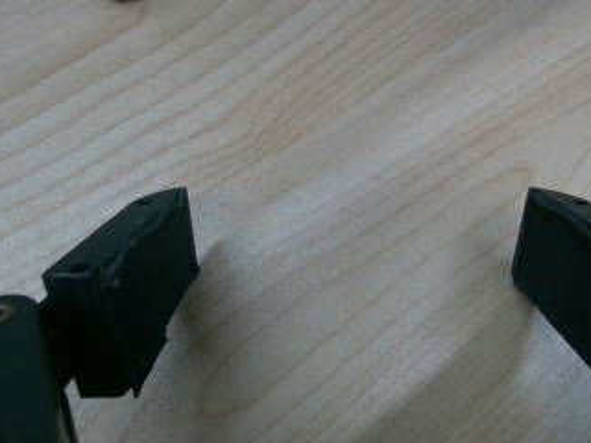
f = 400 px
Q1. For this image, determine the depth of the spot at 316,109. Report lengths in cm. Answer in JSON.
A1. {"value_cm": 12.2}

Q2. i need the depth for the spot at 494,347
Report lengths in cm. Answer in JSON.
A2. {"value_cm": 8.9}

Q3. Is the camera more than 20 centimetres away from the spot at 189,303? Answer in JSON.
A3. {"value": false}

